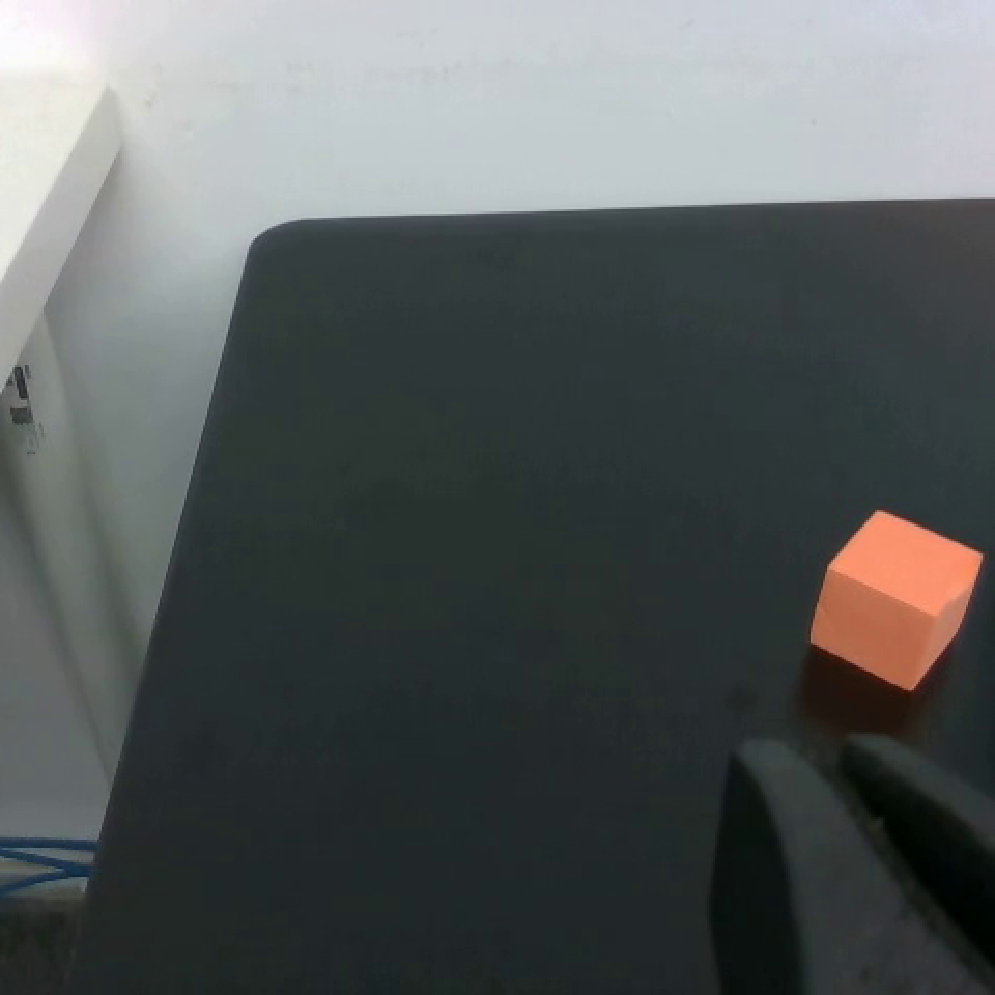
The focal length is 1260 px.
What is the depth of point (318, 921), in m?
0.339
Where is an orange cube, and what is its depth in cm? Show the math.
Location: (898, 589)
Endpoints: (862, 665), (924, 529)
Apparent size = √((924 - 862)² + (665 - 529)²) = 149 px
True size ≈ 4.6 cm
Distance from the camera = focal length × true size / apparent size = 1260 × 4.6 / 149 = 38.9 cm
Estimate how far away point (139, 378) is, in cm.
70.1
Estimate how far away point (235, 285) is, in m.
0.658
